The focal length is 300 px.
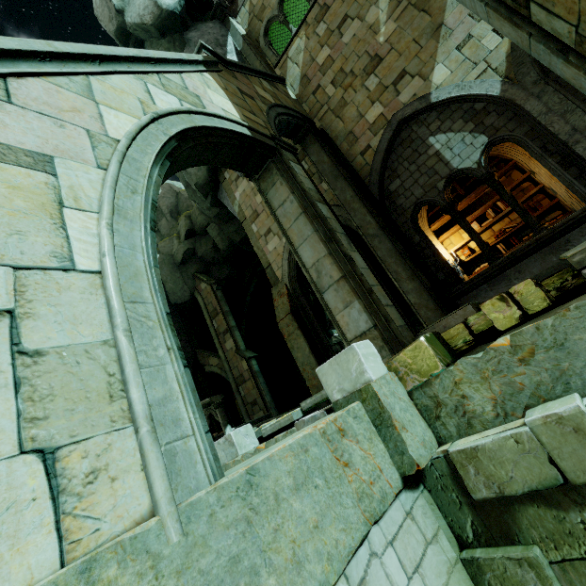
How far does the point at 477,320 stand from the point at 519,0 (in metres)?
3.87

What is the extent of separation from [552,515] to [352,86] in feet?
34.6

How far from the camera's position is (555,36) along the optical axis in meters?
3.57

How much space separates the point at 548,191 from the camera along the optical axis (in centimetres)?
888

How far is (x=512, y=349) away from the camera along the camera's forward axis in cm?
252

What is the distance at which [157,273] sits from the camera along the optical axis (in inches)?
93.5

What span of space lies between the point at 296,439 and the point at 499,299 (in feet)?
7.56

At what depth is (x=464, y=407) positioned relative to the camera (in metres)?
2.75

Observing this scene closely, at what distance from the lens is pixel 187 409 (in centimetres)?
178

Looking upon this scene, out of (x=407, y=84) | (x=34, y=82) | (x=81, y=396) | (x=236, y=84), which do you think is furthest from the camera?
(x=407, y=84)

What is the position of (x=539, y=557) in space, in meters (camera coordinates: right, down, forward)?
(1.81, 1.94, 2.24)

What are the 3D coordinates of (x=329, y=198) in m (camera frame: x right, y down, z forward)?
(1.18, -3.07, 9.78)

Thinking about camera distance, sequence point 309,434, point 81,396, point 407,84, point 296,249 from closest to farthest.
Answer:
1. point 81,396
2. point 309,434
3. point 296,249
4. point 407,84

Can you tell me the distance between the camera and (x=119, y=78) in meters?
3.56

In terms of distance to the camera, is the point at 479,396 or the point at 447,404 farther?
the point at 447,404

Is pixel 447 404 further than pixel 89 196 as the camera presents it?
Yes

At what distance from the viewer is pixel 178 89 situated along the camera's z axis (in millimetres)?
4482

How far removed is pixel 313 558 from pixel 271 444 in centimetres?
313

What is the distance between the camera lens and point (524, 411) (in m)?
2.48

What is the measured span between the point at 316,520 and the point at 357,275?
11.4ft

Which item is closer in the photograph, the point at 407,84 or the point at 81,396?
the point at 81,396

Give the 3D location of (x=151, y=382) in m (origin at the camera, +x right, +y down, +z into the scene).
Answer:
(-0.82, 0.52, 1.74)

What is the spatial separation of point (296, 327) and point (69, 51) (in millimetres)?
8232
